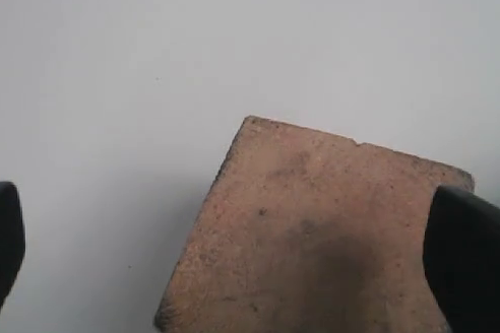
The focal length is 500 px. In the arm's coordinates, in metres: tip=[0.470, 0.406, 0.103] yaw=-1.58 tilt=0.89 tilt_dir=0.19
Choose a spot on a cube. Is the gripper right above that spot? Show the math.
Cube: at (309, 258)
Going straight down, the gripper lands at: (243, 268)
Gap right in the picture ≈ 0.018 m
Gap up in the picture ≈ 0.002 m
Picture right, in the arm's axes = (cos(yaw), sin(yaw)) = (cos(-1.58), sin(-1.58)) = (-0.009, -1.000)
Picture up, in the arm's axes = (-sin(yaw), cos(yaw)) = (1.000, -0.009)
Move = gap right × picture right + gap up × picture up = 0.018 × (-0.009, -1.000) + 0.002 × (1.000, -0.009) = (0.002, -0.018) m
Target = tip + move = (0.470, 0.406) + (0.002, -0.018) = (0.472, 0.388) m
Distance to move = √(0.002² + (-0.018)²) = 0.018 m
Lined up (within 0.02 m)? 0.018 < 0.02, so yes
